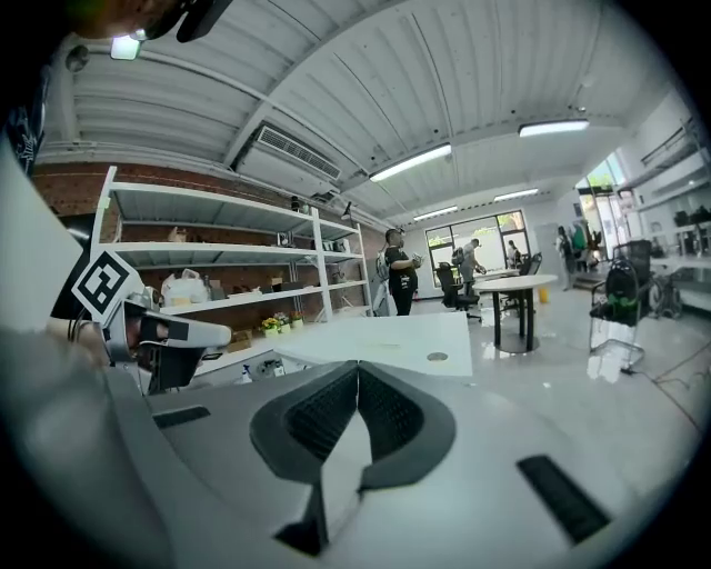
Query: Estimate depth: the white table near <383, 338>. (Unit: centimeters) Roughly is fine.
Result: 67 cm
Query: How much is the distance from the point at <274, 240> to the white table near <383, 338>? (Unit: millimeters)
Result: 2076 mm
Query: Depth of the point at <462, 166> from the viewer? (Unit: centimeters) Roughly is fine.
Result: 253 cm
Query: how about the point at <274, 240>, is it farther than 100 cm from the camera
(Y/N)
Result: Y
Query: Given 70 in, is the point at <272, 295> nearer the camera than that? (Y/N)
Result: Y
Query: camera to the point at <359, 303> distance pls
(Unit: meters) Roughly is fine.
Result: 3.63 m
